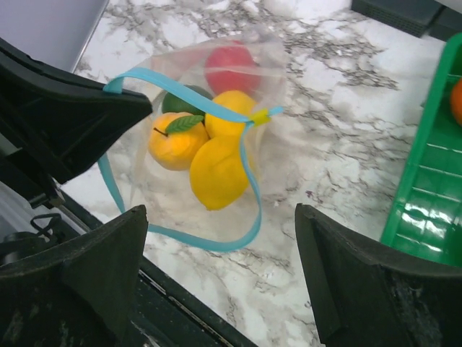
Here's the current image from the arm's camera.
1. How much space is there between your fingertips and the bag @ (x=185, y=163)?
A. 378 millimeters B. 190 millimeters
B
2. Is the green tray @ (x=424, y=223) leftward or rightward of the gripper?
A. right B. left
A
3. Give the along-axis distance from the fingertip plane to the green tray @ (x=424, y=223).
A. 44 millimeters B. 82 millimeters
B
